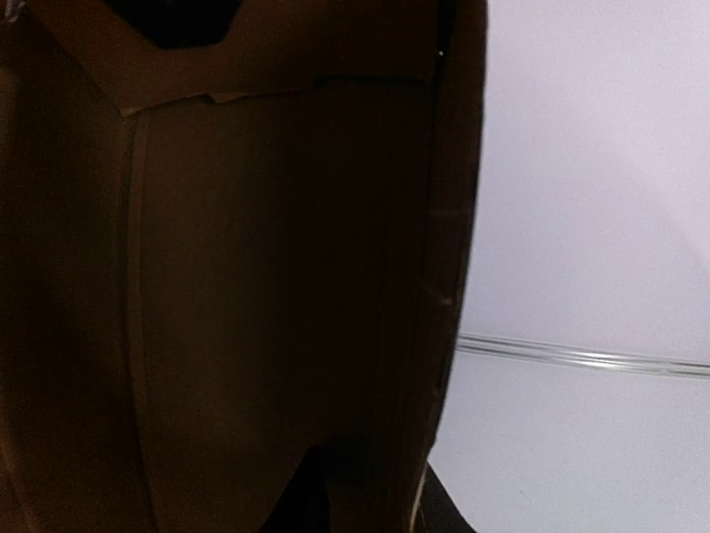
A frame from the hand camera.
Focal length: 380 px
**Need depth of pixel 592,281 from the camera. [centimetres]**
Maybe 65.6 centimetres.

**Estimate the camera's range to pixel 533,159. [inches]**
It's 23.1 inches away.

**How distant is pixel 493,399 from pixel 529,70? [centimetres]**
They're about 61.2 centimetres apart.

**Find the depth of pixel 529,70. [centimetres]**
Estimated at 50.8 centimetres.

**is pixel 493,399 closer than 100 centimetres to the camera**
Yes

